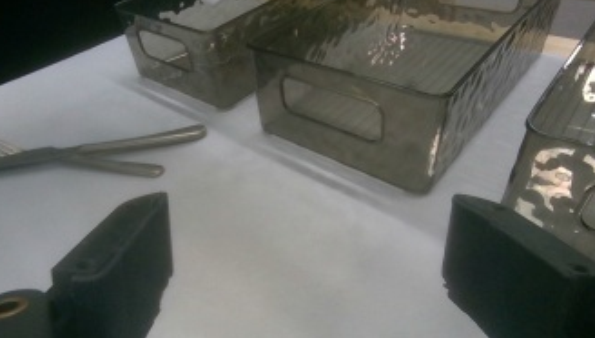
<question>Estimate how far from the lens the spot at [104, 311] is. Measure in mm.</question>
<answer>63 millimetres.</answer>
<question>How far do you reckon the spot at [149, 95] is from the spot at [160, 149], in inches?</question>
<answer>4 inches.</answer>
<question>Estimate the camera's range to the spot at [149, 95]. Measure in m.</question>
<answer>0.40 metres.</answer>
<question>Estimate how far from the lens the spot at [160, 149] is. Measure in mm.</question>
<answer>332 millimetres.</answer>
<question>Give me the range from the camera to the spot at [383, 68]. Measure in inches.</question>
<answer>16 inches.</answer>
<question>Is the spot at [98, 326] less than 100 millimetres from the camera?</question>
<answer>Yes.</answer>
